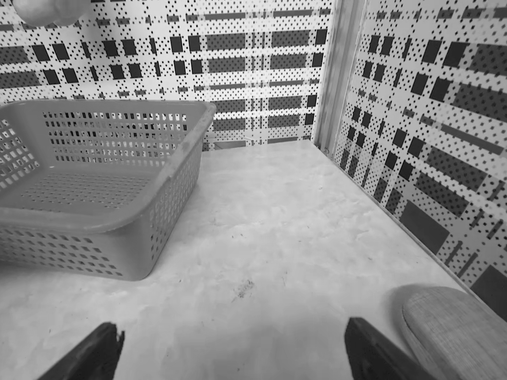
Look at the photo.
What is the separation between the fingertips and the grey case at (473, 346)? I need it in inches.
6.7

